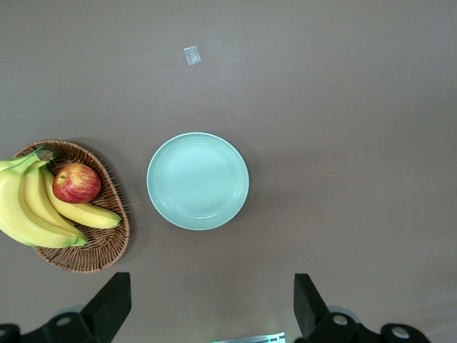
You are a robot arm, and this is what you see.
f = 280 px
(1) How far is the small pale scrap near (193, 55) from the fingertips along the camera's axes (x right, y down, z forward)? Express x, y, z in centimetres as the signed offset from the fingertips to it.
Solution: (-5.8, -27.9, 33.8)
